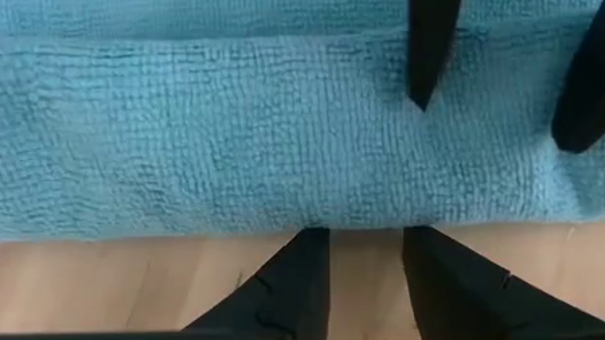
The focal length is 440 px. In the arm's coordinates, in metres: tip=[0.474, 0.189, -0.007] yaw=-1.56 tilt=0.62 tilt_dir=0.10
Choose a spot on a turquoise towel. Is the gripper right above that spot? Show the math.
Turquoise towel: at (170, 100)
Going straight down, the gripper lands at: (381, 241)
Error right in the picture ≈ -0.044 m
Error up in the picture ≈ 0.025 m
Picture right, in the arm's axes = (cos(yaw), sin(yaw)) = (cos(-1.56), sin(-1.56)) = (0.011, -1.000)
Picture up, in the arm's axes = (-sin(yaw), cos(yaw)) = (1.000, 0.011)
Move = error right × picture right + error up × picture up = -0.044 × (0.011, -1.000) + 0.025 × (1.000, 0.011) = (0.025, 0.044) m
Goal = tip + move = (0.474, 0.189) + (0.025, 0.044) = (0.499, 0.233) m
Length of the move = √(0.025² + 0.044²) = 0.051 m
Lined up (within 0.02 m)? 0.051 ≥ 0.02, so no
